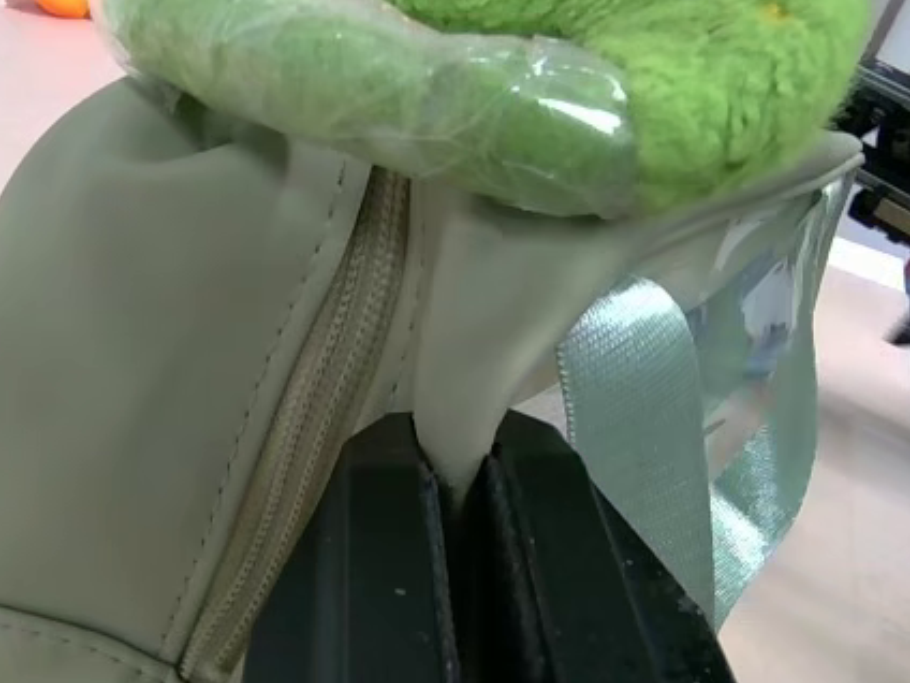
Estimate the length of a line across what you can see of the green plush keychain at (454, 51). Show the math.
Physical size ≈ 7.8 cm
Opposite edges: (100, 16), (844, 90)
Size in pixels = sqrt((844 - 100)^2 + (90 - 16)^2) = 748 px
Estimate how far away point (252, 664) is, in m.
0.064
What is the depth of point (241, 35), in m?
0.082
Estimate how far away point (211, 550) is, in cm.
10.5
